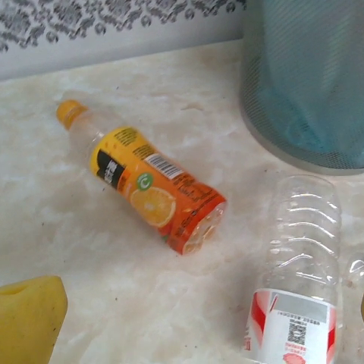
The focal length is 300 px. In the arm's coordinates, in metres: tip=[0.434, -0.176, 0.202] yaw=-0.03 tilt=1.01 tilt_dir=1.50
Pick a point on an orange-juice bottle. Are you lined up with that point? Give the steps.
Orange-juice bottle: at (152, 193)
Going straight down, the gripper lands at: (200, 340)
Offset right in the image ≈ -0.044 m
Offset up in the image ≈ 0.106 m
Image right, in the arm's axes = (cos(yaw), sin(yaw)) = (cos(-0.03), sin(-0.03)) = (1.000, -0.030)
Image up, in the arm's axes = (-sin(yaw), cos(yaw)) = (0.030, 1.000)
Move = offset right * image right + offset up * image up = -0.044 * (1.000, -0.030) + 0.106 * (0.030, 1.000) = (-0.041, 0.107) m
New position = tip + move = (0.434, -0.176) + (-0.041, 0.107) = (0.393, -0.069) m
Length of the move = sqrt((-0.041)^2 + 0.107^2) = 0.115 m
Lined up (within 0.02 m)? 0.115 >= 0.02, so no
